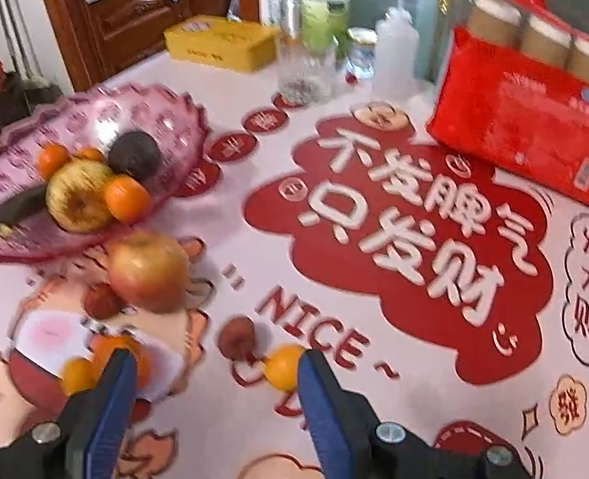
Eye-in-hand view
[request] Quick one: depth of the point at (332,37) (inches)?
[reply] 21 inches
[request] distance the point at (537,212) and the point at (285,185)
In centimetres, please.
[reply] 31 centimetres
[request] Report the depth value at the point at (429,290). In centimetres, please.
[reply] 33 centimetres
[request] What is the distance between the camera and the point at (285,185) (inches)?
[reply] 16 inches
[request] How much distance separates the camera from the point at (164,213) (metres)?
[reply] 0.37 metres
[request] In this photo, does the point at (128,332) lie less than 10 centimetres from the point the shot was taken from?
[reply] nope
